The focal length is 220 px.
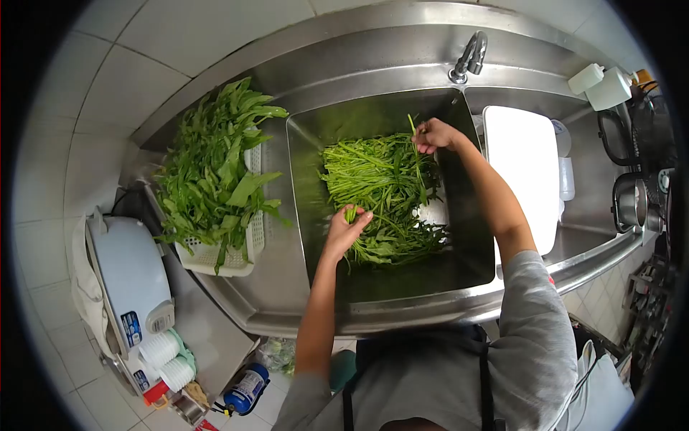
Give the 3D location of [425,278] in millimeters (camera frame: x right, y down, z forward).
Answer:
(264, 197, 701)

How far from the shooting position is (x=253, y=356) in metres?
1.148

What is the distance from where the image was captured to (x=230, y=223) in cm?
33.5

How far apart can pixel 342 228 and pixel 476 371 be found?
0.327 metres

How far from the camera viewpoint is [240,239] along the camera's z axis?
37.6cm

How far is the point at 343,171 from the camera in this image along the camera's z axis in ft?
2.316

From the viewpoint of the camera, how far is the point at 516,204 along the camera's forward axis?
0.890 ft

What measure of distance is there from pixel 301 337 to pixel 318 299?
0.079 meters

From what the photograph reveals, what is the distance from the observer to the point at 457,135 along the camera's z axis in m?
0.366

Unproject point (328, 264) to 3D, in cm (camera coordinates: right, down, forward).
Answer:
(-3.6, 8.0, 39.7)

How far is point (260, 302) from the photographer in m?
0.520

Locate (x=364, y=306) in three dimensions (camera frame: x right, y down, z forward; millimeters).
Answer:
(36, 188, 460)

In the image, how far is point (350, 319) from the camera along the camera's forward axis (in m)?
0.470

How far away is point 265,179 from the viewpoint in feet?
1.170

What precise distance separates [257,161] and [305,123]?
0.266 meters

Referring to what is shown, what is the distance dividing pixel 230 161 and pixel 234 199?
67 millimetres
